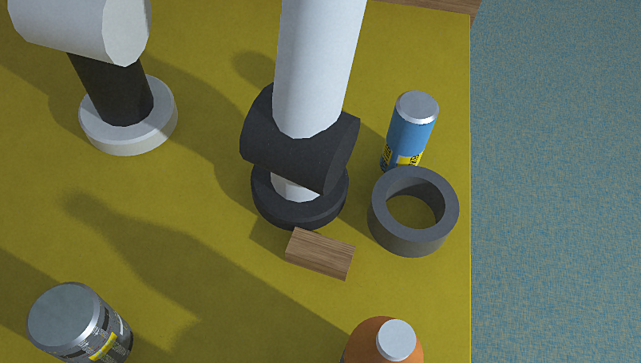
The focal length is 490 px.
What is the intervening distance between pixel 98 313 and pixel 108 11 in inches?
12.03

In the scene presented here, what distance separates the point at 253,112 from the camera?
0.533 m

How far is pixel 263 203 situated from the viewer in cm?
61.9

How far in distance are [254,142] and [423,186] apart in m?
0.243

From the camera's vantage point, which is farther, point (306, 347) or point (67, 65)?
point (67, 65)

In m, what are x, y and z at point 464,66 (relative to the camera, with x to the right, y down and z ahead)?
(0.240, -0.192, 0.814)

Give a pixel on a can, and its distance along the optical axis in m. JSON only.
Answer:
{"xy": [79, 329], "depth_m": 0.441}

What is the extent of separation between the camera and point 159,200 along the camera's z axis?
652 millimetres

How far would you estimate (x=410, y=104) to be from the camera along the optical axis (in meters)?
0.587

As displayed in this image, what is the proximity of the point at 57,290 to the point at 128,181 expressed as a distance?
0.231m

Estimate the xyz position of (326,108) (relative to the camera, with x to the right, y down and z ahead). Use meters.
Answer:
(0.006, -0.075, 0.496)

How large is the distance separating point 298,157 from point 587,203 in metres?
1.260

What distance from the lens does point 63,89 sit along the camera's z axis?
0.744m

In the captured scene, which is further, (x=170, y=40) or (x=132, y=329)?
(x=170, y=40)

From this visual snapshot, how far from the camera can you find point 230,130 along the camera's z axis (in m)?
0.720

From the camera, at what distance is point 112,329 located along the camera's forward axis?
19.13 inches

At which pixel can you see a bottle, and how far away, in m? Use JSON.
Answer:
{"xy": [381, 350], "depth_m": 0.380}

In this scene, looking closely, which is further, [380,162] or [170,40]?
[170,40]

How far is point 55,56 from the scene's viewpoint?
0.779 metres
